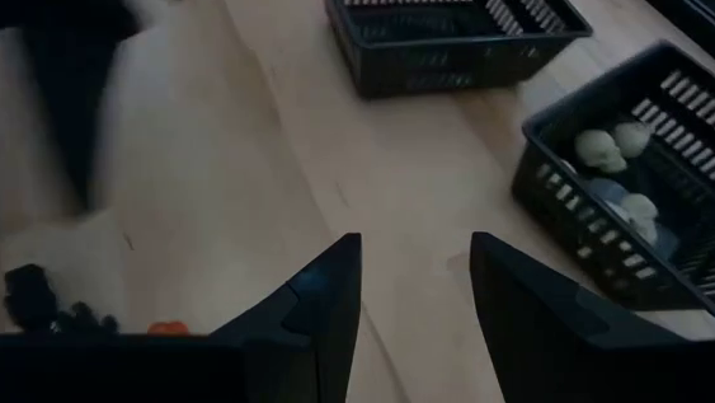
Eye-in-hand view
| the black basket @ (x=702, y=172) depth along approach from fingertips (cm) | 15.5 |
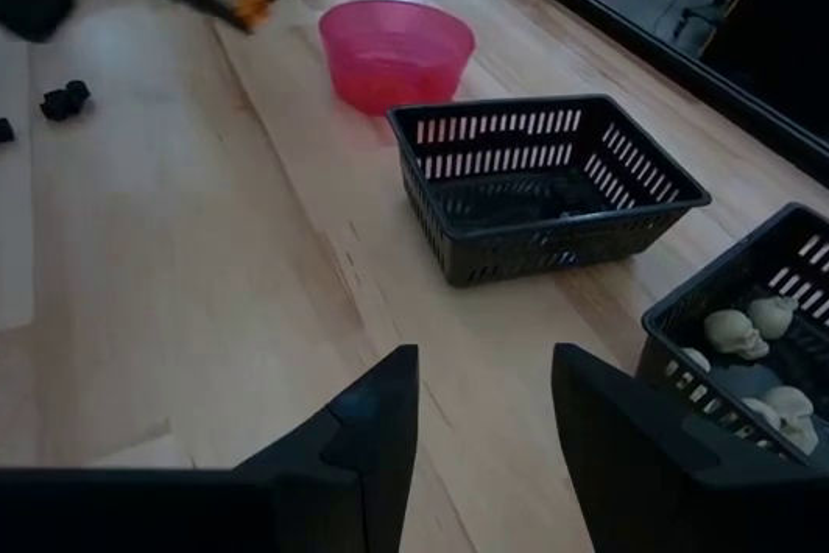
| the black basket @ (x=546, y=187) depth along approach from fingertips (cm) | 24.5 |
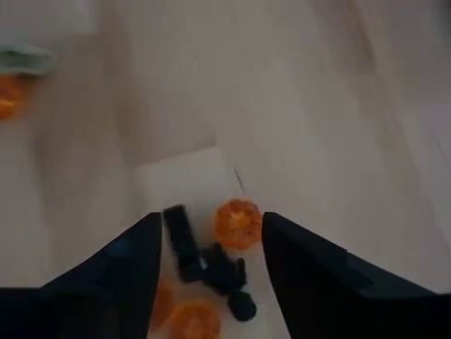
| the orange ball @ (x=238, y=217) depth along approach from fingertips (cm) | 3.2 |
